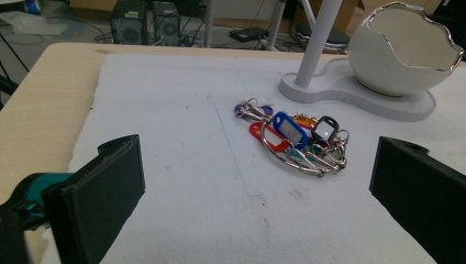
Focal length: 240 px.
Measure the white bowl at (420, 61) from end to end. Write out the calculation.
True size ~ 12.3 cm
Opposite edges: (361, 23), (439, 82)
Size in the image = sqrt((439 - 361)**2 + (82 - 23)**2) = 98 px
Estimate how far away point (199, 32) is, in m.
2.135
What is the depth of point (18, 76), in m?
1.376
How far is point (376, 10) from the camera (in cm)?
33.3
